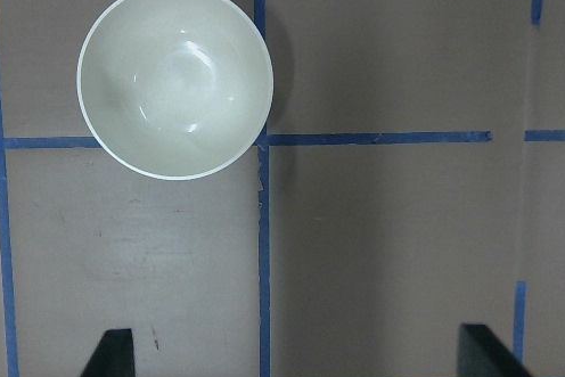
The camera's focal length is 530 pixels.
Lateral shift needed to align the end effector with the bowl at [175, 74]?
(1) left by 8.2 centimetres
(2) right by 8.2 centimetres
(1) left by 8.2 centimetres
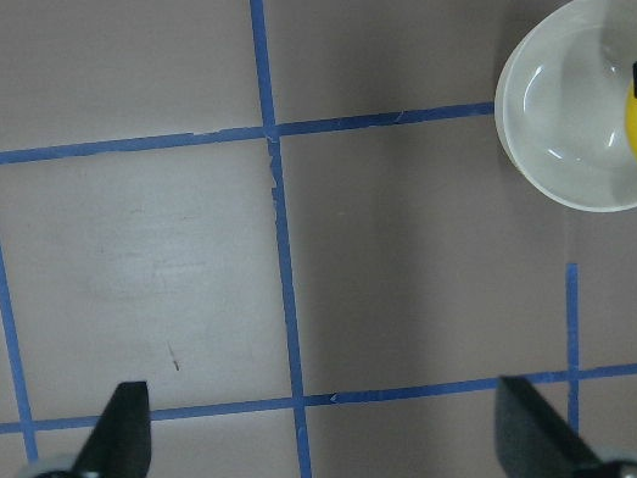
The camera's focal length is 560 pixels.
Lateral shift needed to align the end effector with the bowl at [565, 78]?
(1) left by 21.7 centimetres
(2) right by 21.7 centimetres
(2) right by 21.7 centimetres
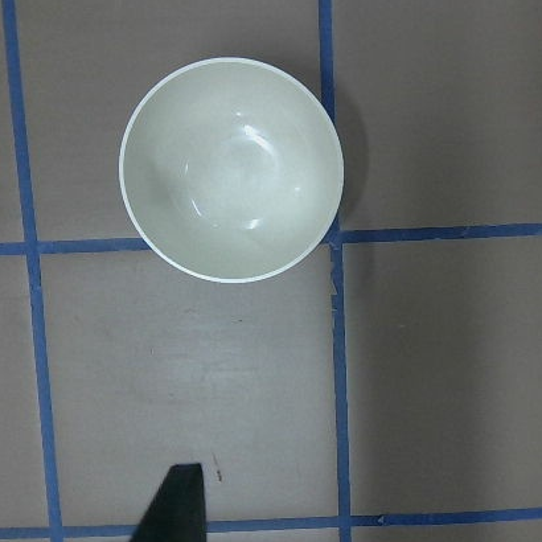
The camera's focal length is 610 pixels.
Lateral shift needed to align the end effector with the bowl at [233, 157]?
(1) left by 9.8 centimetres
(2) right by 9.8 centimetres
(1) left by 9.8 centimetres
